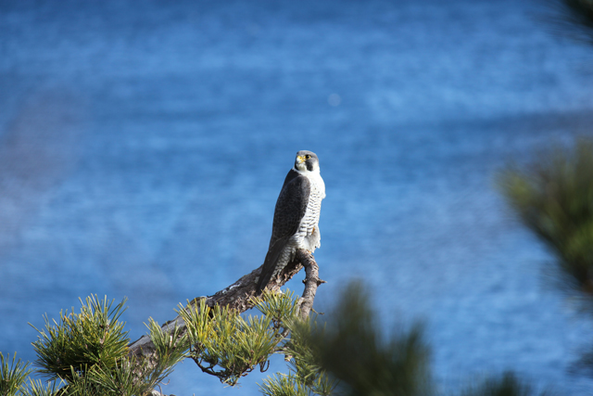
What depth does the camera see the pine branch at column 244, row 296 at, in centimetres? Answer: 176.2 centimetres
